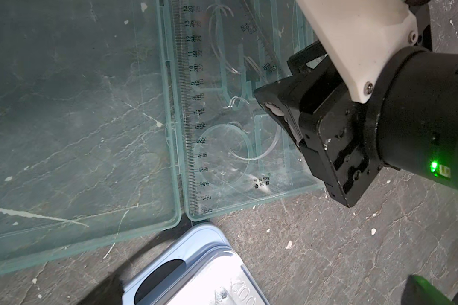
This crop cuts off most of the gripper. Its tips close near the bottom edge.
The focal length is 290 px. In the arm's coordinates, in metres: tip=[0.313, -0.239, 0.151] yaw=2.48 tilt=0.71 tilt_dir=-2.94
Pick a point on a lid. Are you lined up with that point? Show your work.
Lid: pixel (14, 158)
Where the gripper would land if it went straight down: (175, 217)
Offset right in the picture ≈ -0.092 m
Offset up in the picture ≈ 0.042 m
Picture right, in the arm's axes = (cos(yaw), sin(yaw)) = (cos(2.48), sin(2.48)) = (-0.789, 0.614)
Picture up, in the arm's axes = (-sin(yaw), cos(yaw)) = (-0.614, -0.789)
Move = offset right × picture right + offset up × picture up = -0.092 × (-0.789, 0.614) + 0.042 × (-0.614, -0.789) = (0.047, -0.090) m
Target = tip + move = (0.313, -0.239) + (0.047, -0.090) = (0.360, -0.329) m
Length of the move = √(0.047² + (-0.090)²) = 0.102 m
Lined up (within 0.02 m)? 0.102 ≥ 0.02, so no
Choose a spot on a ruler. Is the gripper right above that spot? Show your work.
Ruler: pixel (236, 27)
Where the gripper would land if it went straight down: (175, 217)
Offset right in the picture ≈ 0.046 m
Offset up in the picture ≈ 0.140 m
Picture right, in the arm's axes = (cos(yaw), sin(yaw)) = (cos(2.48), sin(2.48)) = (-0.789, 0.614)
Picture up, in the arm's axes = (-sin(yaw), cos(yaw)) = (-0.614, -0.789)
Move = offset right × picture right + offset up × picture up = 0.046 × (-0.789, 0.614) + 0.140 × (-0.614, -0.789) = (-0.122, -0.082) m
Target = tip + move = (0.313, -0.239) + (-0.122, -0.082) = (0.191, -0.321) m
Length of the move = √((-0.122)² + (-0.082)²) = 0.147 m
Lined up (within 0.02 m)? 0.147 ≥ 0.02, so no
